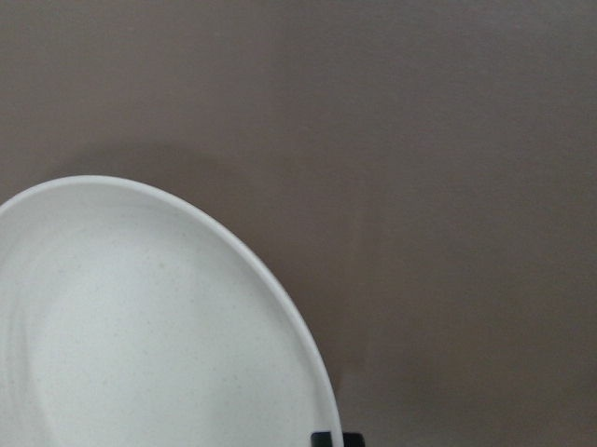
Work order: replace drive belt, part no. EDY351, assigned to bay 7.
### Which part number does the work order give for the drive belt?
The part number for the drive belt is EDY351.

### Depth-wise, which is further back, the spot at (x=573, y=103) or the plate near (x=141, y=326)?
the plate near (x=141, y=326)

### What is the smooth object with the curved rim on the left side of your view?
It is a white dish that looks like a plate or shallow bowl.

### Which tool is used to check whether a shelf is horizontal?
A spirit level

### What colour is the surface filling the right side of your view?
The surface is a dull greyish brown.

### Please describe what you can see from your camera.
A white, round dish takes up the lower left of the view, with part of it cut off by the edges. It rests on a plain brown surface that is otherwise empty. Small black parts poke in at the bottom edge, by the dish's rim.

